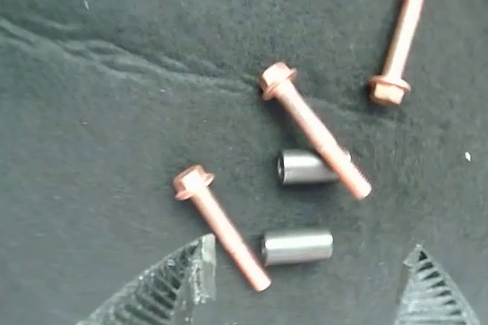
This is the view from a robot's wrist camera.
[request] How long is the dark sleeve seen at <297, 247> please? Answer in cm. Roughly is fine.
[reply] 4 cm
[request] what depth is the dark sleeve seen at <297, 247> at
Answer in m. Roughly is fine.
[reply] 0.20 m
